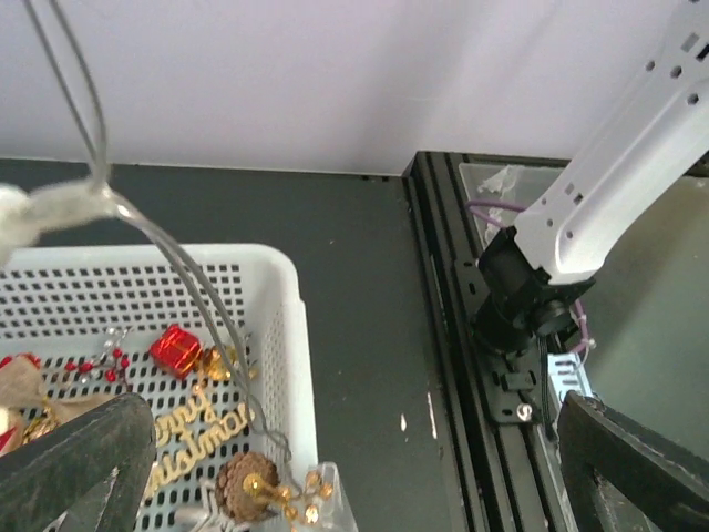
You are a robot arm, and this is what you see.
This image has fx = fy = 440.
What's the camera depth reading for pixel (501, 44)? I need it in m. Digits only.
=> 0.547
From the camera's viewpoint, is pixel (455, 266) closer in than pixel (641, 145)? Write 1 for yes and 0 for no.
=> 0
camera distance: pixel (624, 128) less than pixel (267, 20)? Write 1 for yes and 0 for no.
=> 1
How far is pixel (547, 164) from me, looking through this camera? I need it in m. Digits only.
=> 0.682
Calculate the distance from pixel (587, 106) to pixel (547, 164). I need it in m. Digits only.
=> 0.096
Where along the depth axis is pixel (587, 106), counting from the camera? I need it in m. Digits only.
=> 0.632
